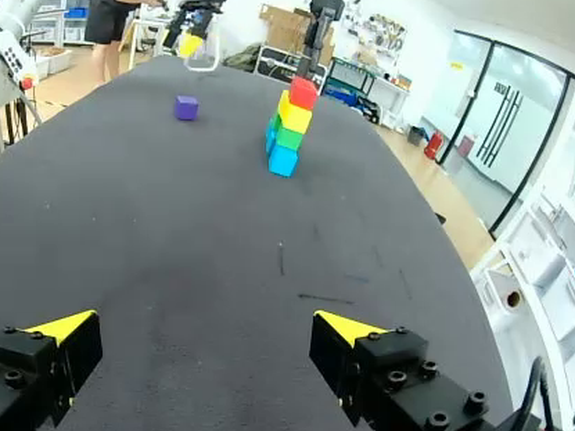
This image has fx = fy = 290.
Q1. Depth comparison between the spot at column 266, row 39 and the spot at column 391, row 169: which is farther? Tell me briefly.
A1. Looks like the spot at column 266, row 39.

Q2. What's the camera's distance to the spot at column 395, row 76? Roughly is fine. Answer in a sentence.
A2. Its depth is about 4.1 meters.

Q3. Is the spot at column 161, row 327 at a shallower depth than the spot at column 121, row 112? Answer yes or no.
A3. Yes.

Q4. need distance the spot at column 229, row 54 to the spot at column 161, row 327
Roughly is fine. Tell me briefly.
A4. Estimated: 4.5 meters.

Q5. how far is the spot at column 395, row 76 from the spot at column 121, row 112 in real life
Roughly is fine. Tell me briefly.
A5. ~4.6 meters

Q6. Say how far the spot at column 266, row 39 is from the spot at column 391, row 169. Roughly is fine. Tell me briefly.
A6. Straight line: 3.8 meters.

Q7. the depth at the spot at column 430, row 22? Roughly is fine. Tell me briefly.
A7. Close to 3.6 meters.

Q8. Is the camera more than 7.1 meters away from the spot at column 229, row 54? Answer yes or no.
A8. No.

